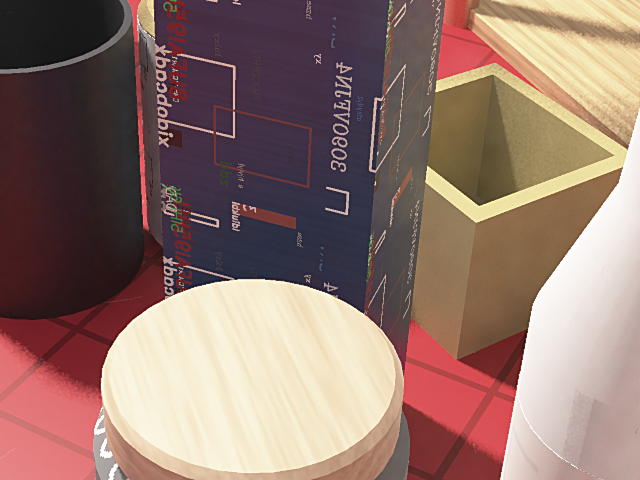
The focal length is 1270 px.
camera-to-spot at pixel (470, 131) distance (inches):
22.3
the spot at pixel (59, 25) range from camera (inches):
20.8
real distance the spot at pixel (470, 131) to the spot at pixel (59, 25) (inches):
7.3
